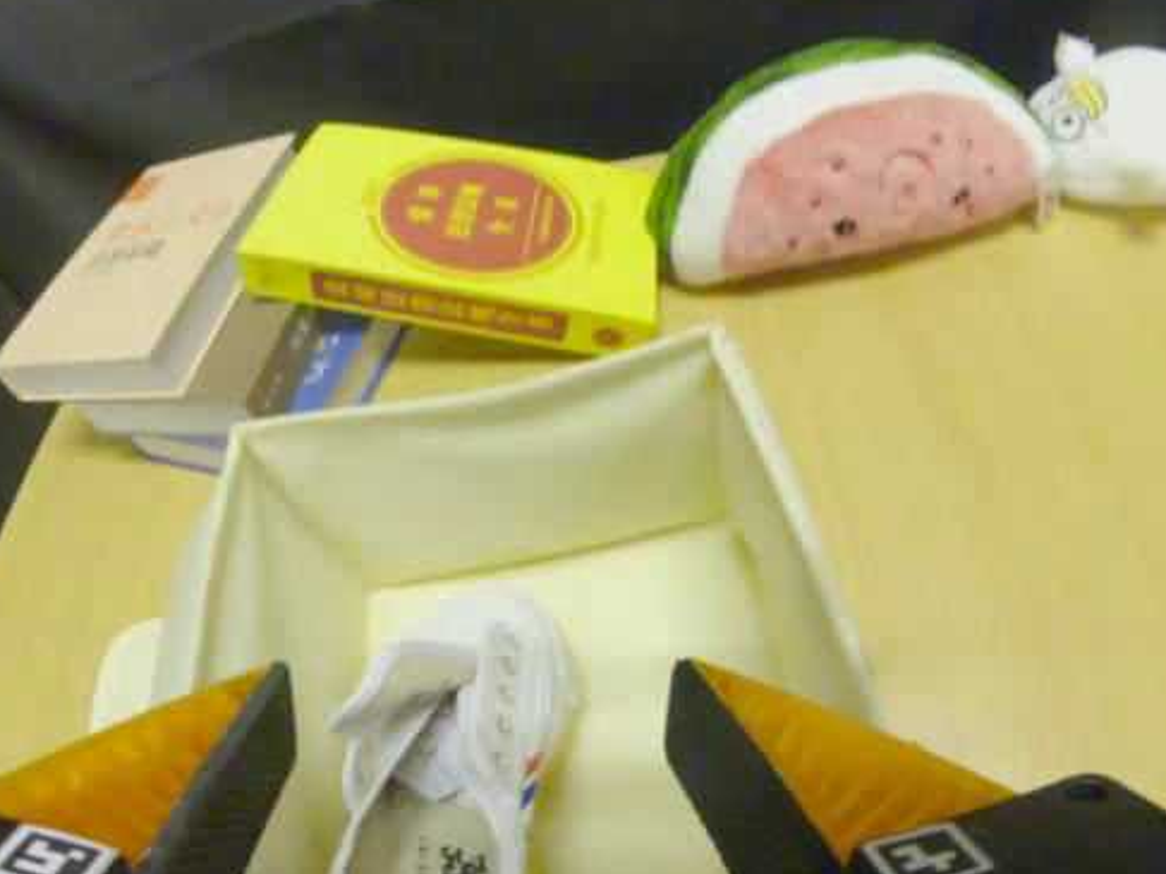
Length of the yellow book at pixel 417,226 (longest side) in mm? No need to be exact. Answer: roughly 251 mm
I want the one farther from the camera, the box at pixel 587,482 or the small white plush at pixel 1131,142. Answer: the small white plush
